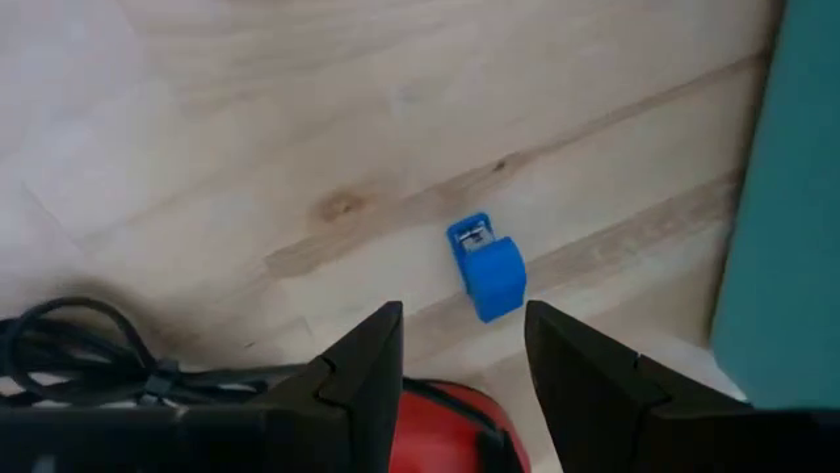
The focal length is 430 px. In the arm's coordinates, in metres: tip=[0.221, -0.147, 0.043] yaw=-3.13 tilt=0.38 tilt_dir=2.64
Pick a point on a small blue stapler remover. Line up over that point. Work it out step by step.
Small blue stapler remover: pixel (486, 268)
Going straight down, the gripper lands at: (406, 228)
Error right in the image ≈ 0.021 m
Error up in the image ≈ -0.008 m
Image right, in the arm's axes = (cos(yaw), sin(yaw)) = (cos(-3.13), sin(-3.13)) = (-1.000, -0.012)
Image up, in the arm's axes = (-sin(yaw), cos(yaw)) = (0.012, -1.000)
Move = error right · image right + error up · image up = 0.021 · (-1.000, -0.012) + (-0.008) · (0.012, -1.000) = (-0.021, 0.008) m
New position = tip + move = (0.221, -0.147) + (-0.021, 0.008) = (0.200, -0.139) m
Distance to move = √((-0.021)² + 0.008²) = 0.022 m
Already lined up (within 0.02 m)? 0.022 ≥ 0.02, so no
